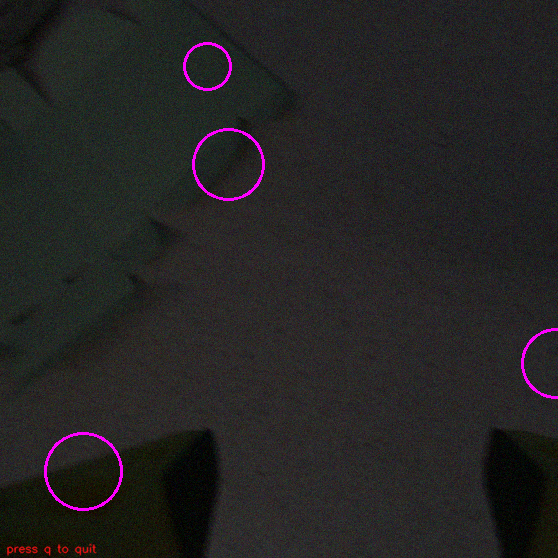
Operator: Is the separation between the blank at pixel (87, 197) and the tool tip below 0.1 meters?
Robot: No.
